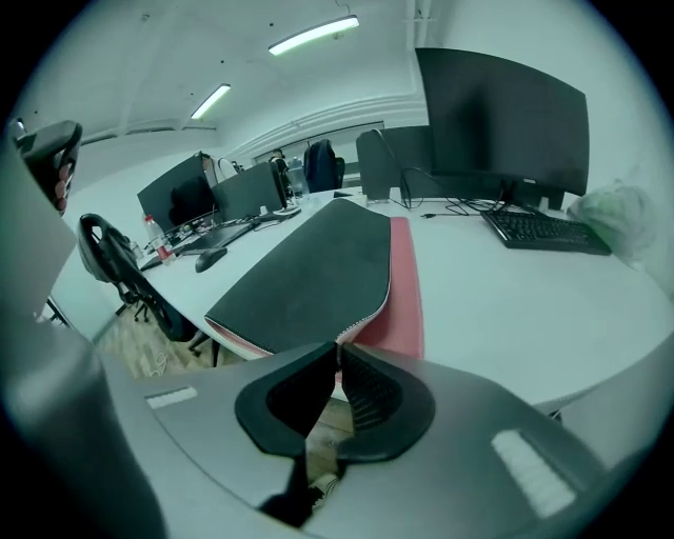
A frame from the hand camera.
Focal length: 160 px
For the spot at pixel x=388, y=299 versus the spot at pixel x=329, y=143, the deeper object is the spot at pixel x=329, y=143.
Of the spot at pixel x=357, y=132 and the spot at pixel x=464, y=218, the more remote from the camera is the spot at pixel x=357, y=132.
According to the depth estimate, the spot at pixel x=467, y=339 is 5 in from the camera.
